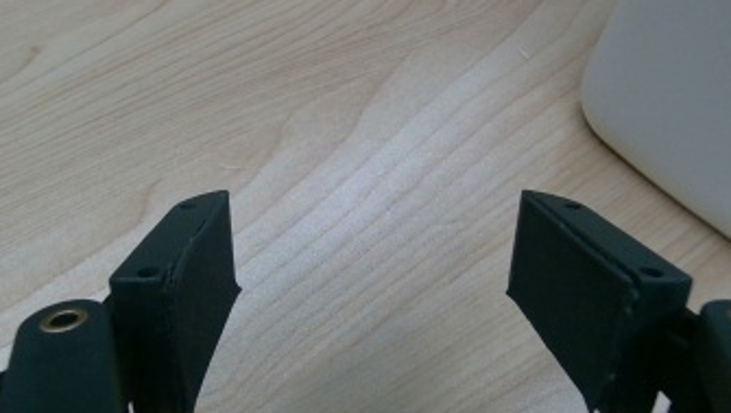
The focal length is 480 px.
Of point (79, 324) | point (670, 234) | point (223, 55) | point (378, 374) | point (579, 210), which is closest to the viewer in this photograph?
point (79, 324)

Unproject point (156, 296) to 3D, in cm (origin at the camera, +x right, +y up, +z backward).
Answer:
(-3.1, -1.3, -6.8)

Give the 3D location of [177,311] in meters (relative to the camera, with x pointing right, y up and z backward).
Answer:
(-0.029, -0.016, -0.071)

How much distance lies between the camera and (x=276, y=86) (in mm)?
184

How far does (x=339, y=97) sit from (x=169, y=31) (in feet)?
0.275

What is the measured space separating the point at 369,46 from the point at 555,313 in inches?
5.54

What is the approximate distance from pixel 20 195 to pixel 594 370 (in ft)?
0.584

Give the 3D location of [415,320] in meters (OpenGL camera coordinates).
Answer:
(0.014, -0.033, -0.138)

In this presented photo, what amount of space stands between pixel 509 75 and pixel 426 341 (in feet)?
0.366

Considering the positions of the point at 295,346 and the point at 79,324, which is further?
the point at 295,346

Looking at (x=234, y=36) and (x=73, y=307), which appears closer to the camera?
(x=73, y=307)

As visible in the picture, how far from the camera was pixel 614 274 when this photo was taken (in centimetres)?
7.4

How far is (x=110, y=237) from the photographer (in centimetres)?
14.9

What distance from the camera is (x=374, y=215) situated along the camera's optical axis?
0.155 metres

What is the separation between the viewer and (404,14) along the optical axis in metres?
0.207

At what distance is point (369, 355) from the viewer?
13.2 centimetres

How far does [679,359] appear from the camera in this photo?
0.227ft

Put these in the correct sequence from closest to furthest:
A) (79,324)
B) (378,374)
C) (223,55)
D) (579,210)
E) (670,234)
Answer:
(79,324)
(579,210)
(378,374)
(670,234)
(223,55)

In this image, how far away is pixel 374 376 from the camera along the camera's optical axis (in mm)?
129

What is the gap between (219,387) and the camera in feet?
0.415

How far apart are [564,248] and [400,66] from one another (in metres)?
0.123

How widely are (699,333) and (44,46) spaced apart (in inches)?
9.41
